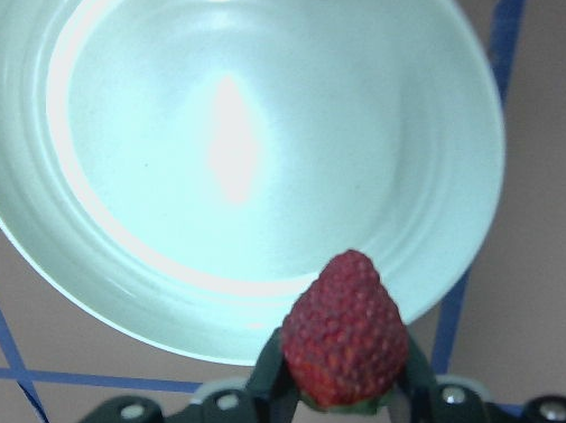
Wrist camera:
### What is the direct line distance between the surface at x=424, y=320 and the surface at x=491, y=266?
About 44 mm.

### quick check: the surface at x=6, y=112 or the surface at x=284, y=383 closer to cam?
The surface at x=284, y=383.

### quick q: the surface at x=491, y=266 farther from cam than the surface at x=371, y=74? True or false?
True.

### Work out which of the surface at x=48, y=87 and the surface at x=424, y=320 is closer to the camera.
The surface at x=48, y=87.

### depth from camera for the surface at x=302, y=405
About 307 mm.

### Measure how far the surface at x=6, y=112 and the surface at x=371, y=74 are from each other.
About 141 mm.

